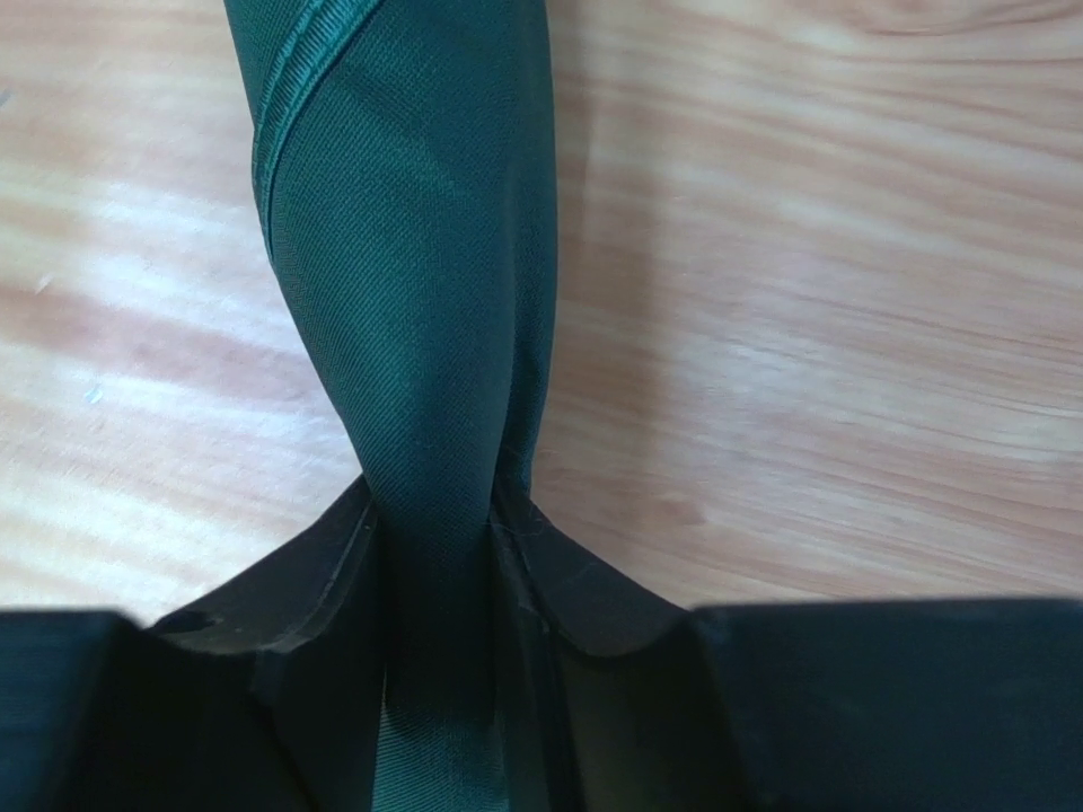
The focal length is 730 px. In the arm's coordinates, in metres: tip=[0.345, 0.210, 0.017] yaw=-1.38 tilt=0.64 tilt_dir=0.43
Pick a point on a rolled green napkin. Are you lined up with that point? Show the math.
Rolled green napkin: pixel (412, 254)
Going straight down, the gripper lands at: (443, 487)
Error right in the image ≈ 0.001 m
Error up in the image ≈ 0.050 m
Image right, in the arm's axes = (cos(yaw), sin(yaw)) = (cos(-1.38), sin(-1.38)) = (0.190, -0.982)
Image up, in the arm's axes = (-sin(yaw), cos(yaw)) = (0.982, 0.190)
Move = error right * image right + error up * image up = 0.001 * (0.190, -0.982) + 0.050 * (0.982, 0.190) = (0.049, 0.009) m
New position = tip + move = (0.345, 0.210) + (0.049, 0.009) = (0.394, 0.219) m
Length of the move = sqrt(0.049^2 + 0.009^2) = 0.050 m
Lined up (within 0.02 m)? 0.050 >= 0.02, so no
